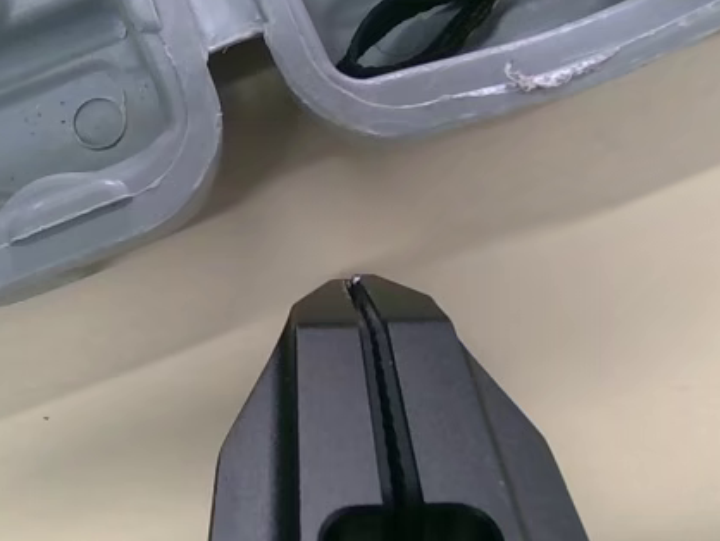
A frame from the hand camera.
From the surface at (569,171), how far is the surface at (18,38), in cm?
Estimated: 8.8 centimeters.

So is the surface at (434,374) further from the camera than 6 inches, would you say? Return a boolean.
false

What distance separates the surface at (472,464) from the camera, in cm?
I'd say 6.5 centimeters.

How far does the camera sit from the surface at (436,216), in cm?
That's 11.1 centimeters.

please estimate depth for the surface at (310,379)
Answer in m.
That's 0.069 meters.

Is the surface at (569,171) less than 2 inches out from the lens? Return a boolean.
false

